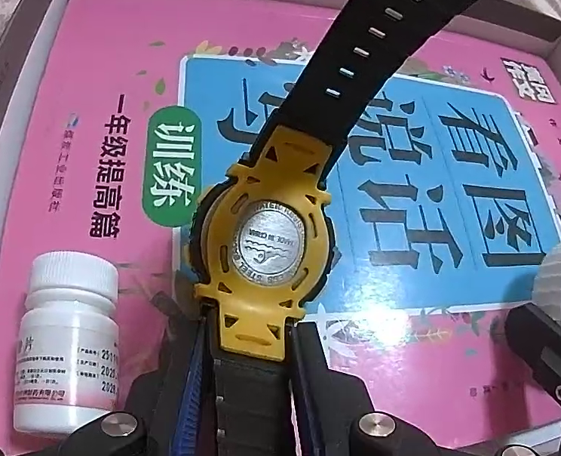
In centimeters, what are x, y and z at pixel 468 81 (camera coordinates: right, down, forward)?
(10.1, -7.7, 22.4)

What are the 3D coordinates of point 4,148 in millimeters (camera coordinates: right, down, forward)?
(-95, -27, 139)

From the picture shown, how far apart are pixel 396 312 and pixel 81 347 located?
0.100m

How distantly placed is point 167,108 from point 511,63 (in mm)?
204

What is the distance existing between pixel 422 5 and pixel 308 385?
79 millimetres

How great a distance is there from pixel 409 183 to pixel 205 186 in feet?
0.260

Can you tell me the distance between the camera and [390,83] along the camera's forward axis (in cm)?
20.6

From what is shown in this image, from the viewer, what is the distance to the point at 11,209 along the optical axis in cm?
13.6

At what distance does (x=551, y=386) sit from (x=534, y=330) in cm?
2.2

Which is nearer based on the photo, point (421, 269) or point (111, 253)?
point (111, 253)

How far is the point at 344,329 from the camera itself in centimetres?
14.5

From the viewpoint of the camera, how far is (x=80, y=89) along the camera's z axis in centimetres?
16.6

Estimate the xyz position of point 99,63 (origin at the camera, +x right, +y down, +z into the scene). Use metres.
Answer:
(-0.074, -0.068, 0.174)

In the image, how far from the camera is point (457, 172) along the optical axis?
18.8cm

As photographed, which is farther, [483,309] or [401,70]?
[401,70]

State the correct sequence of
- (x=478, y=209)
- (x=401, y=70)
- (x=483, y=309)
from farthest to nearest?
(x=401, y=70)
(x=478, y=209)
(x=483, y=309)

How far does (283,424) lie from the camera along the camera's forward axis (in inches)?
3.83

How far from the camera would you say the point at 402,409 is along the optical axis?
136mm

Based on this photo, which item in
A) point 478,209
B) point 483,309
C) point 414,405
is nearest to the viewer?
point 414,405

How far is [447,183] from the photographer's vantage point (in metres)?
0.184

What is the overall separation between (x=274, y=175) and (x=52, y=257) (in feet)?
0.200

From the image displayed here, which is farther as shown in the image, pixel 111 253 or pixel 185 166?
pixel 185 166

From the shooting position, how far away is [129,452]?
72 millimetres
